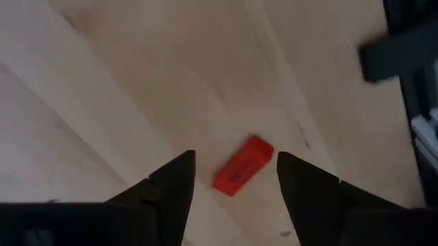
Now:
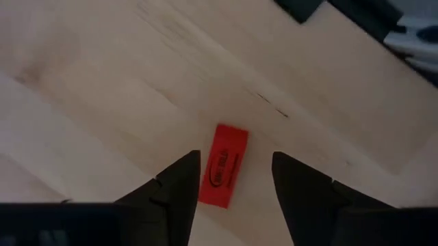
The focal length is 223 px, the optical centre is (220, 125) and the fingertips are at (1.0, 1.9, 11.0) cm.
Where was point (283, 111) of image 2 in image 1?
[308, 142]
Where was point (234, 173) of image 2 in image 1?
[251, 176]
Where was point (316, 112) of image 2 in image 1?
[331, 152]
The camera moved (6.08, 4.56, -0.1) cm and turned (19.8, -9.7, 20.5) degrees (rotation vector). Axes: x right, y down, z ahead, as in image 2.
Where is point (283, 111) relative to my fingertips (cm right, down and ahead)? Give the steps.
In image 1: (308, 142)
Lens distortion: small
With the camera's turn undone = (308, 142) rotated by (-19.8, 9.7, -20.5) degrees = (378, 182)
Parallax in x = 378 - 283 = 95 px
Pixels from centre = 378 - 220 = 158 px
Depth = (focal length · move right - pixels from centre · move ahead) / parallax = (223 · 6.08 - 158 · (-0.1)) / 95 = (1355.84 - (-15.8)) / 95 = 1371.64 / 95 = 14.4 cm
Right of the camera = (x - centre x) · depth / focal length = (283 - 220) · 14.4 / 223 = 4.1 cm
Down from the camera = (y - centre y) · depth / focal length = (111 - 125) · 14.4 / 223 = -0.9 cm
Offset = (right, down, depth) - fingertips = (4.1, -0.9, 14.4) - (1.0, 1.9, 11.0) = (3.1, -2.8, 3.4) cm
Between the fingers? no
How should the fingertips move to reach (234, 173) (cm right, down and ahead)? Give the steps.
In image 1: (251, 176)
Lens distortion: small
With the camera's turn undone = (251, 176) rotated by (-19.8, 9.7, -20.5) degrees = (333, 246)
Parallax in x = 333 - 234 = 99 px
Pixels from centre = 333 - 220 = 113 px
Depth = (focal length · move right - pixels from centre · move ahead) / parallax = (223 · 6.08 - 113 · (-0.1)) / 99 = (1355.84 - (-11.3)) / 99 = 1367.14 / 99 = 13.8 cm
Right of the camera = (x - centre x) · depth / focal length = (234 - 220) · 13.8 / 223 = 0.9 cm
Down from the camera = (y - centre y) · depth / focal length = (173 - 125) · 13.8 / 223 = 3.0 cm
Offset = (right, down, depth) - fingertips = (0.9, 3.0, 13.8) - (1.0, 1.9, 11.0) = (-0.1, 1.1, 2.8) cm
Between the fingers? no
